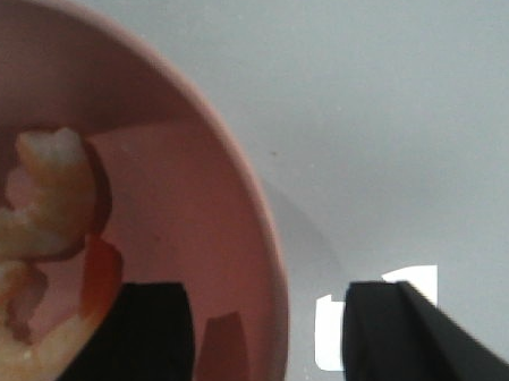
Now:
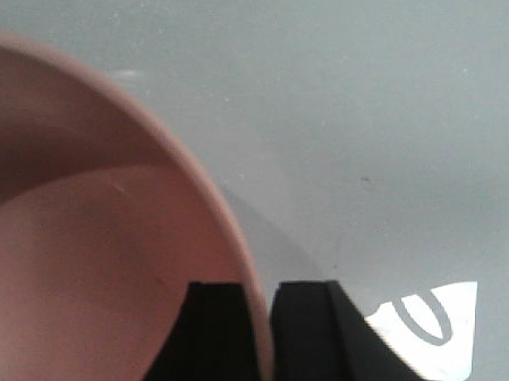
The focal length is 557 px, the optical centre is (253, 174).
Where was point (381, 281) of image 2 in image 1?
[297, 252]
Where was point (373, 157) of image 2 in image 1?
[282, 136]
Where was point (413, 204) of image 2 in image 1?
[321, 178]
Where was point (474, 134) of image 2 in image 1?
[371, 110]
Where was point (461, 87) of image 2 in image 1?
[356, 68]
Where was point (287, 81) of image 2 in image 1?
[197, 70]
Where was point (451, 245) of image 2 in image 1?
[358, 213]
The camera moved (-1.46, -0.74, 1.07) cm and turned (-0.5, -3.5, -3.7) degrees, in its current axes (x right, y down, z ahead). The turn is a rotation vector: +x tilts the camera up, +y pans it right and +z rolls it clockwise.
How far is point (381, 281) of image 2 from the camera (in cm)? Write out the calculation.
Match in image 1: (297, 252)
Lens distortion: small
Without the rotation = (297, 252) rotated by (0.5, 3.5, 3.7) degrees = (326, 251)
Parallax in x = 326 − 381 = -55 px
Pixels from centre = 326 − 253 = 73 px
Depth = (focal length × move right − pixels from centre × move ahead) / parallax = (557 × (-1.46) − 73 × 1.07) / (-55) = (-813.22 − 78.11) / (-55) = -891.33 / (-55) = 16.2 cm
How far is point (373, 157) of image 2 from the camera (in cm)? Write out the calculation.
Match in image 1: (282, 136)
Lens distortion: small
Without the rotation = (282, 136) rotated by (0.5, 3.5, 3.7) degrees = (319, 134)
Parallax in x = 319 − 373 = -54 px
Pixels from centre = 319 − 253 = 66 px
Depth = (focal length × move right − pixels from centre × move ahead) / parallax = (557 × (-1.46) − 66 × 1.07) / (-54) = (-813.22 − 70.62) / (-54) = -883.84 / (-54) = 16.4 cm
